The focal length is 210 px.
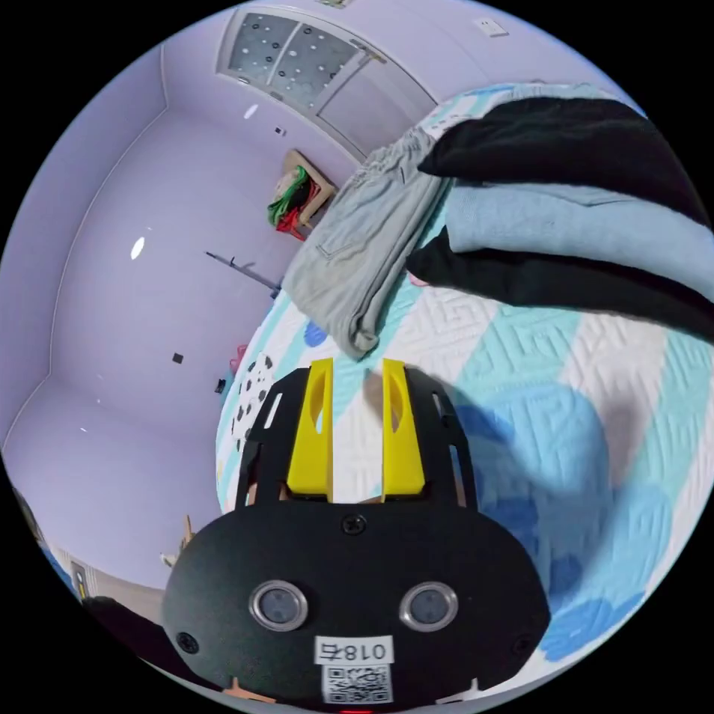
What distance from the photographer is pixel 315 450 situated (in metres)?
0.068

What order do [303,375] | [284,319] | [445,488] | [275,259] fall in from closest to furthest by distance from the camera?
[445,488] < [303,375] < [284,319] < [275,259]

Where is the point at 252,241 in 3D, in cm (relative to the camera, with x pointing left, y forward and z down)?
(89.7, 154.0, -99.8)

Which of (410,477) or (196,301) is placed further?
(196,301)

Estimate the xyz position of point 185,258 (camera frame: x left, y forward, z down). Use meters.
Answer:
(1.418, 1.305, -0.827)

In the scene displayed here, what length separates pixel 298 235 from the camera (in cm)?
157.6

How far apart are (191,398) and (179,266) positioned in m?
1.249

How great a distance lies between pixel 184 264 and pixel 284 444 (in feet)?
6.708

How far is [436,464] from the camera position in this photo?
6.4 centimetres

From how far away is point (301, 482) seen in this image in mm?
59

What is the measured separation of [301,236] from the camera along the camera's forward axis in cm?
159.1

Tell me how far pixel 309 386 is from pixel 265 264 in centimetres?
194.2

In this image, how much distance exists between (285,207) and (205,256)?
0.775 m

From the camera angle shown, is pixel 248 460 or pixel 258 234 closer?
pixel 248 460

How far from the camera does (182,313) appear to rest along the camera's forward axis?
1.445 metres

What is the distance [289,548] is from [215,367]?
85.84 inches

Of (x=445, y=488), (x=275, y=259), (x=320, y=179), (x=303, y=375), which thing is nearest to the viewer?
(x=445, y=488)

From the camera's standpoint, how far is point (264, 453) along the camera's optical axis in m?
0.067

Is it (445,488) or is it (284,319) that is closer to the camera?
(445,488)

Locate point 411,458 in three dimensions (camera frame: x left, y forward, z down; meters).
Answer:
(-0.019, 0.066, 0.035)

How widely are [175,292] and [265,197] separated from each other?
1.119 meters

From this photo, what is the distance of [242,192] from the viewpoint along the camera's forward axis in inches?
52.40

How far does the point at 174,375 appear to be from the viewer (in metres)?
1.553
